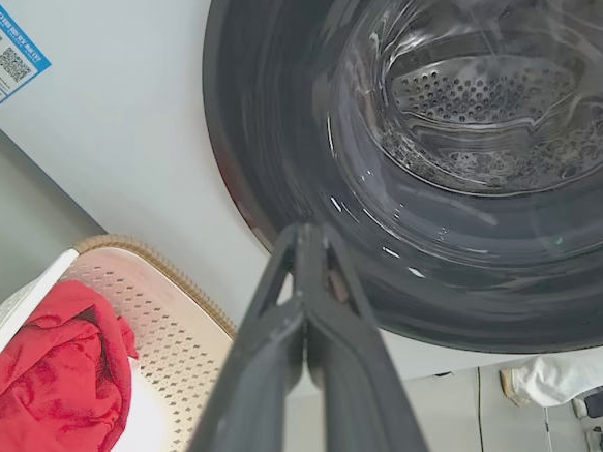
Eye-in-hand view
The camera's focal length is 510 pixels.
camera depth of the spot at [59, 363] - 40 centimeters.
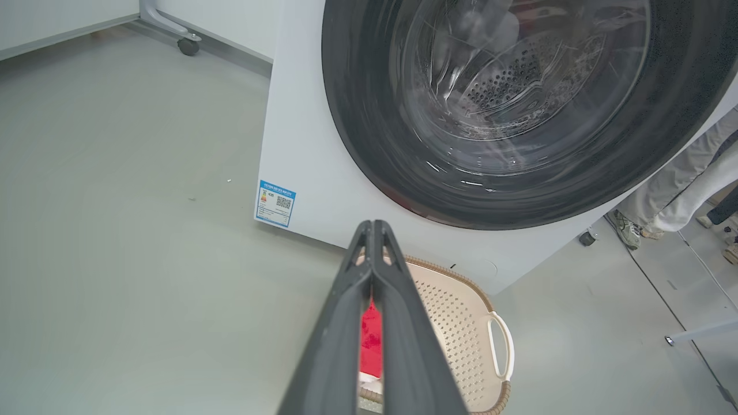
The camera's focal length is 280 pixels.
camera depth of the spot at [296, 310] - 51 centimeters.
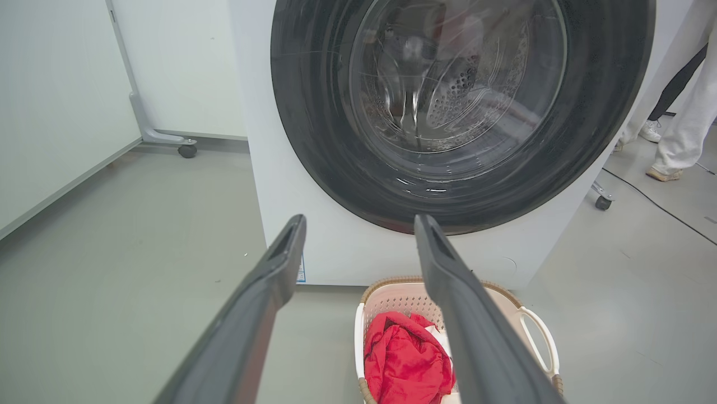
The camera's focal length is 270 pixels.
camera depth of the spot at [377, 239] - 53 centimeters.
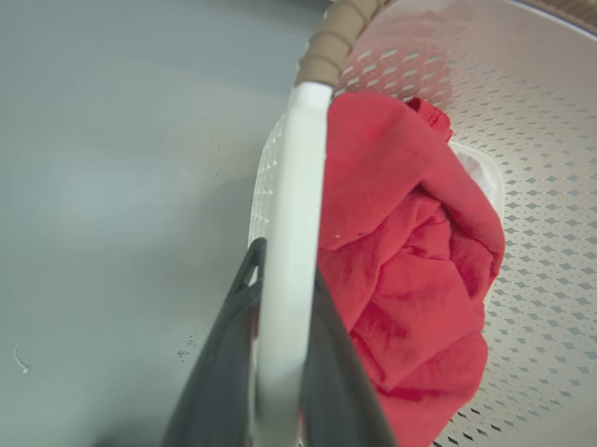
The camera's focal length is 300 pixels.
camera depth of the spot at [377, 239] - 13 centimeters.
